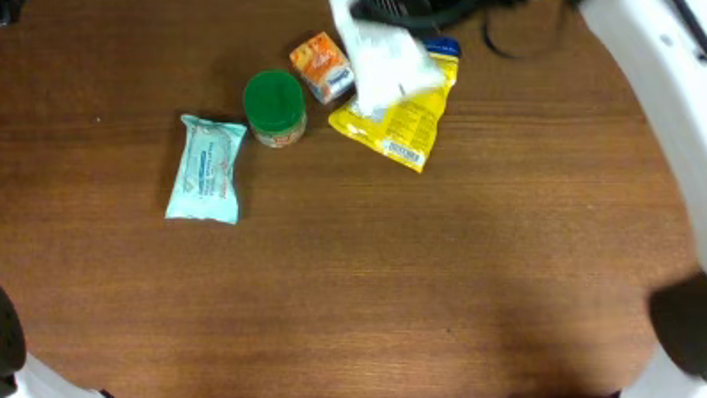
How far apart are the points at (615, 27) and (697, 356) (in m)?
0.202
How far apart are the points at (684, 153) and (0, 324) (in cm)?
41.2
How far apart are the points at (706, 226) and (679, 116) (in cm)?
6.5
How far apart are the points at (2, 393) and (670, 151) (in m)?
0.425
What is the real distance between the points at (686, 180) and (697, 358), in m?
0.110
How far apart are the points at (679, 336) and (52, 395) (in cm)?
43.6
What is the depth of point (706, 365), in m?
0.473
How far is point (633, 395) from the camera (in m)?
0.660
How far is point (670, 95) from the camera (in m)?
0.445
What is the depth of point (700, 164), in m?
0.441
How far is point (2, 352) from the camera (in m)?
0.472
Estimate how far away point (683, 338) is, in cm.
49.0
